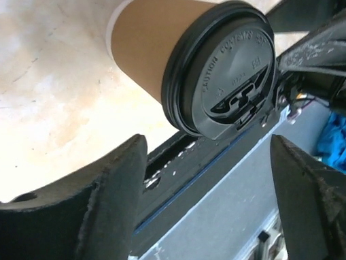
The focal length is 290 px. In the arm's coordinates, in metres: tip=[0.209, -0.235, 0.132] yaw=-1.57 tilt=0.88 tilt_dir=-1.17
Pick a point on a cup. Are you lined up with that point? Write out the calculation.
Cup: at (149, 51)
Spot straight below the gripper: (168, 117)
Gap right in the image ≈ 0.013 m (measured parallel to the ground, though from here the point appears left of the landing spot)
Gap up in the image ≈ 0.028 m
Image right, in the arm's axes = (cos(yaw), sin(yaw)) = (cos(-1.57), sin(-1.57)) = (0.001, -1.000)
Image up, in the arm's axes = (-sin(yaw), cos(yaw)) = (1.000, 0.001)
Move = gap right · image right + gap up · image up = 0.013 · (0.001, -1.000) + 0.028 · (1.000, 0.001) = (0.028, -0.013) m
Target = tip + move = (0.209, -0.235) + (0.028, -0.013) = (0.237, -0.248) m
Distance to move = √(0.028² + (-0.013)²) = 0.031 m
Lined up (within 0.02 m)? 0.031 ≥ 0.02, so no
